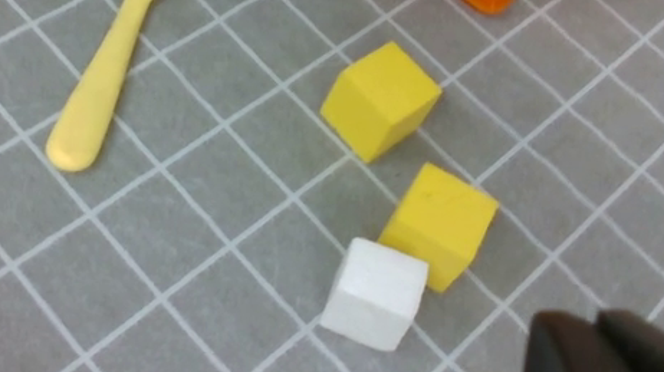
Jaw opening for the yellow cube @ 381,98 in m? -> 0.049 metres.
